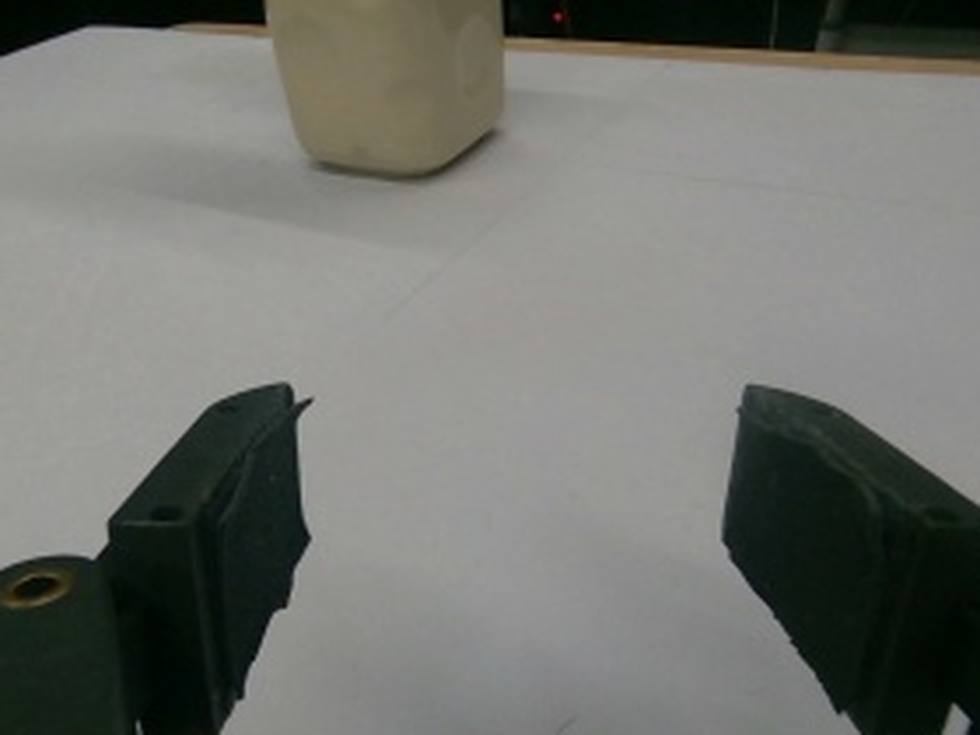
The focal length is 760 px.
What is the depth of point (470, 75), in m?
0.32
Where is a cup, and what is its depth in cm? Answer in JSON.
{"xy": [390, 82], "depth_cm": 29.5}
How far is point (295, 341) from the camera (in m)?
0.24
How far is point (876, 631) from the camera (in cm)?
7.3
